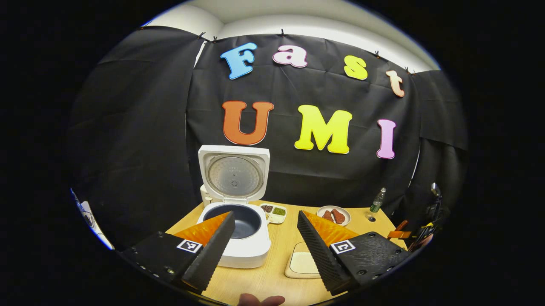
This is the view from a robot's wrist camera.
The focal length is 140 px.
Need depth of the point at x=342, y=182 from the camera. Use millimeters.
756 mm, roughly.

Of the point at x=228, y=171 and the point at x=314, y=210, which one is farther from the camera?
The point at x=314, y=210, I'd say.

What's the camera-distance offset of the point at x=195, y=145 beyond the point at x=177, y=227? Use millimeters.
It's 387 mm deeper.

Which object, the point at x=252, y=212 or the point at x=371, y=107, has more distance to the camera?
That's the point at x=371, y=107.

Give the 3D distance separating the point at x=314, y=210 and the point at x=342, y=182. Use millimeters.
approx 276 mm

